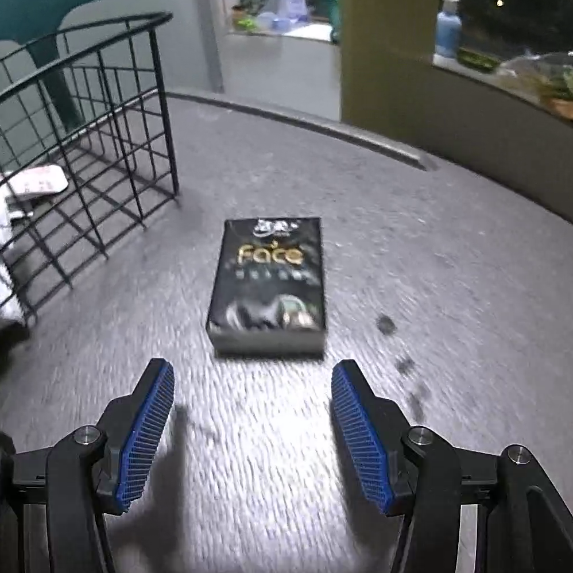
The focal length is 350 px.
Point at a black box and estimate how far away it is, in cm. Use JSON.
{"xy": [268, 289], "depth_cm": 14.3}
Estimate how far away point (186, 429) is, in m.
0.130
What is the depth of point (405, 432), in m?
0.077
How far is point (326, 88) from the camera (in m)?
0.775
